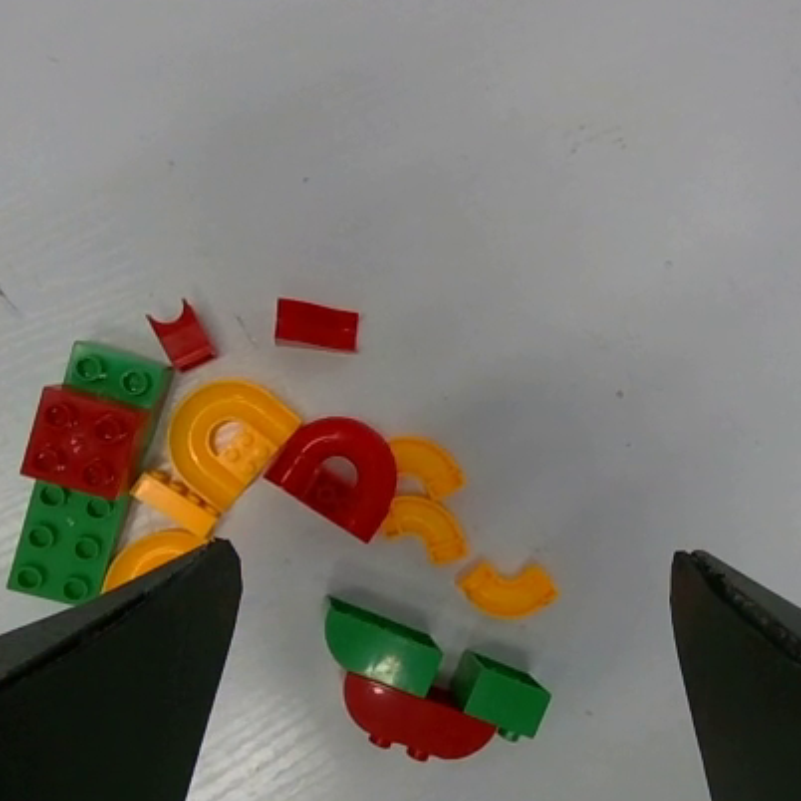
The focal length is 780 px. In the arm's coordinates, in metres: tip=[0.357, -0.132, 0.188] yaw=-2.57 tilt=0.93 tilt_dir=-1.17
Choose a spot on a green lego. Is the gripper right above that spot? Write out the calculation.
Green lego: at (369, 644)
Going straight down, the gripper lands at: (379, 524)
Error right in the picture ≈ -0.005 m
Error up in the picture ≈ -0.044 m
Picture right, in the arm's axes = (cos(yaw), sin(yaw)) = (cos(-2.57), sin(-2.57)) = (-0.841, -0.541)
Picture up, in the arm's axes = (-sin(yaw), cos(yaw)) = (0.541, -0.841)
Move = error right * picture right + error up * picture up = -0.005 * (-0.841, -0.541) + (-0.044) * (0.541, -0.841) = (-0.020, 0.040) m
Goal = tip + move = (0.357, -0.132) + (-0.020, 0.040) = (0.337, -0.092) m
Distance to move = sqrt((-0.020)^2 + 0.040^2) = 0.045 m
Lined up (within 0.02 m)? 0.045 >= 0.02, so no
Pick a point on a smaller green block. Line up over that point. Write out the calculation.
Smaller green block: at (493, 692)
Going straight down, the gripper lands at: (379, 524)
Error right in the picture ≈ 0.044 m
Error up in the picture ≈ -0.065 m
Picture right, in the arm's axes = (cos(yaw), sin(yaw)) = (cos(-2.57), sin(-2.57)) = (-0.841, -0.541)
Picture up, in the arm's axes = (-sin(yaw), cos(yaw)) = (0.541, -0.841)
Move = error right * picture right + error up * picture up = 0.044 * (-0.841, -0.541) + (-0.065) * (0.541, -0.841) = (-0.072, 0.031) m
Goal = tip + move = (0.357, -0.132) + (-0.072, 0.031) = (0.285, -0.101) m
Distance to move = sqrt((-0.072)^2 + 0.031^2) = 0.078 m
Lined up already (within 0.02 m)? 0.078 >= 0.02, so no
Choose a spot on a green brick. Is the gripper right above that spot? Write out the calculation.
Green brick: at (72, 529)
Going straight down, the gripper lands at: (379, 524)
Error right in the picture ≈ -0.112 m
Error up in the picture ≈ -0.003 m
Picture right, in the arm's axes = (cos(yaw), sin(yaw)) = (cos(-2.57), sin(-2.57)) = (-0.841, -0.541)
Picture up, in the arm's axes = (-sin(yaw), cos(yaw)) = (0.541, -0.841)
Move = error right * picture right + error up * picture up = -0.112 * (-0.841, -0.541) + (-0.003) * (0.541, -0.841) = (0.093, 0.063) m
Goal = tip + move = (0.357, -0.132) + (0.093, 0.063) = (0.450, -0.069) m
Distance to move = sqrt(0.093^2 + 0.063^2) = 0.112 m
Lined up (within 0.02 m)? 0.112 >= 0.02, so no
